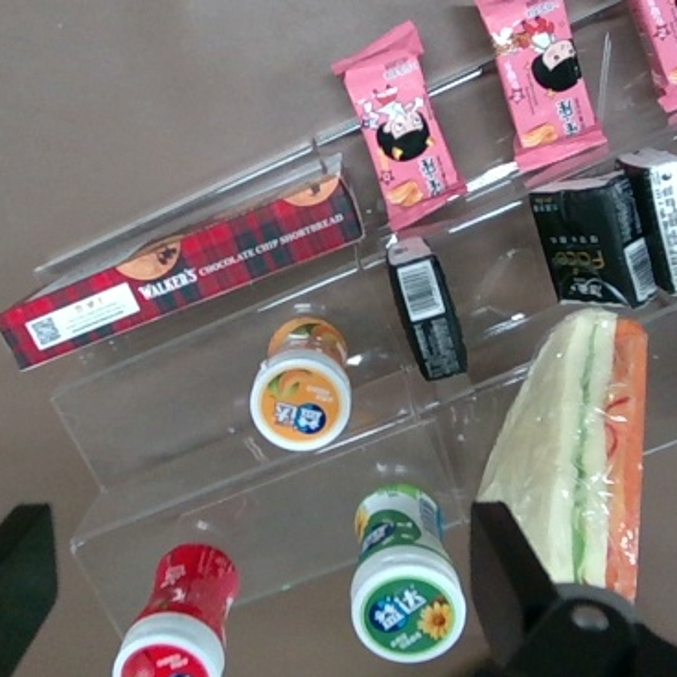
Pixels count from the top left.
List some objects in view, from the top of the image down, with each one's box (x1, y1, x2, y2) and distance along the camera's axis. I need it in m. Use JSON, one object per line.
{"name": "pink snack packet", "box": [333, 22, 465, 232], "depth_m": 0.452}
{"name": "small black box", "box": [530, 171, 657, 307], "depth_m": 0.395}
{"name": "small black box", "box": [386, 237, 467, 381], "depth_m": 0.400}
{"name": "wrapped sandwich", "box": [476, 307, 648, 600], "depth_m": 0.335}
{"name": "orange labeled bottle", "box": [250, 316, 351, 451], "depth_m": 0.388}

